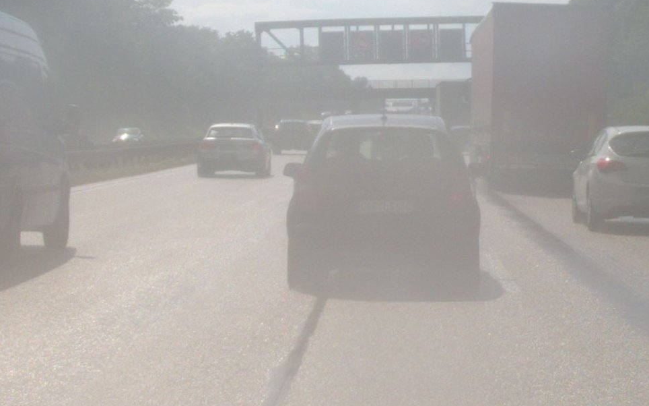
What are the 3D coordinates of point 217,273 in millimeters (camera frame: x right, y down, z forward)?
(-1055, 687, 22816)

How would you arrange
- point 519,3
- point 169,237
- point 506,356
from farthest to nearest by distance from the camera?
point 519,3
point 169,237
point 506,356

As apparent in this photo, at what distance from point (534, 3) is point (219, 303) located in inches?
1247

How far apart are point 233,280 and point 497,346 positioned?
6765 millimetres

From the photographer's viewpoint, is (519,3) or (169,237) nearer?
(169,237)

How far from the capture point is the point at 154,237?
29.6m

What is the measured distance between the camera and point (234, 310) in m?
18.4

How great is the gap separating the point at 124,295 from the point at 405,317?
10.0 ft

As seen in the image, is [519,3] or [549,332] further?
[519,3]

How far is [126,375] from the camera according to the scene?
45.4 feet

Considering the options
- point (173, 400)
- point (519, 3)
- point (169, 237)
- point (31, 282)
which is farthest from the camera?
point (519, 3)

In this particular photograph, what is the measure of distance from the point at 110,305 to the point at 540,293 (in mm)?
3926

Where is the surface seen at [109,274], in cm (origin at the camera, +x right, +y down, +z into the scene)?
(-210, 69, 2268)

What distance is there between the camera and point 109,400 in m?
12.7

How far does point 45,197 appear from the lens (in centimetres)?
2400

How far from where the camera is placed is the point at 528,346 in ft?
50.3

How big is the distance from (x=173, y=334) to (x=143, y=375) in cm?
246

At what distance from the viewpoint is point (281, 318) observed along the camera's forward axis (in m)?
17.9

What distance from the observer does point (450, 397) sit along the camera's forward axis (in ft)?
41.9

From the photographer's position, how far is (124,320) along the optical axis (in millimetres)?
17904

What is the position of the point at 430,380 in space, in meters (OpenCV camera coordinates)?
(0.62, 1.03, 13.51)

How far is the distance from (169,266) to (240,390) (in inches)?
434

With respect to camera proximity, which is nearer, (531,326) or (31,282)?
(531,326)
